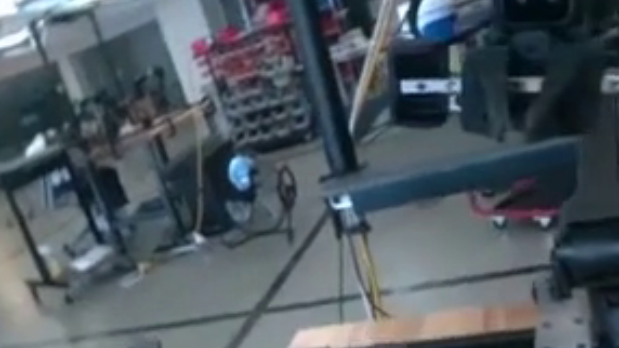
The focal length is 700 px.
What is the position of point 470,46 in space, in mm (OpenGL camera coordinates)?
(106, 85, -510)

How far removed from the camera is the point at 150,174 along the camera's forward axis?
4763mm

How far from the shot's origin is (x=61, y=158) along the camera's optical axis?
4552 mm

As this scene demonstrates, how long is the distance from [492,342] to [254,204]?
4.064m

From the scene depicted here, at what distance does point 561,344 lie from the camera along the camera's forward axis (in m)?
0.721

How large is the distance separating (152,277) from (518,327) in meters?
4.017

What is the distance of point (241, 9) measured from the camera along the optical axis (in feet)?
16.678

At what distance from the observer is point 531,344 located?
0.762m

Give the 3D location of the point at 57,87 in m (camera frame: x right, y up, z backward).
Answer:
(-1.814, 0.625, -4.911)

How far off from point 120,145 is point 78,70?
0.833m

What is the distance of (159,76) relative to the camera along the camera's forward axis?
16.905 ft

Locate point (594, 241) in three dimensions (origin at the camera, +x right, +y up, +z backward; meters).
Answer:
(0.244, -0.061, -0.648)

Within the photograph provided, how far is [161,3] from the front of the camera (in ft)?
17.132

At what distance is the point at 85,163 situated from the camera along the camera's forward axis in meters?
4.587

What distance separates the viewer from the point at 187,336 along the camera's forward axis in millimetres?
3622
